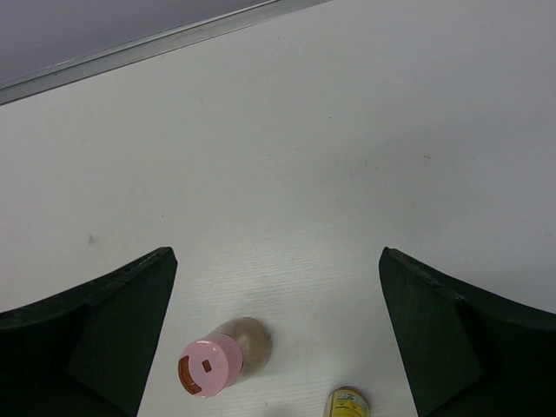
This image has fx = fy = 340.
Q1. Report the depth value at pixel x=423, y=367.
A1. I'd say 10.2 cm.

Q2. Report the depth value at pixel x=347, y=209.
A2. I'd say 38.9 cm.

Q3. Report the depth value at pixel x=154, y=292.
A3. I'd say 12.6 cm.

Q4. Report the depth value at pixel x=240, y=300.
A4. I'd say 39.7 cm.

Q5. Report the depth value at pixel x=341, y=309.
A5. I'd say 36.8 cm.

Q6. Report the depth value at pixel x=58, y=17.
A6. I'd say 45.7 cm.

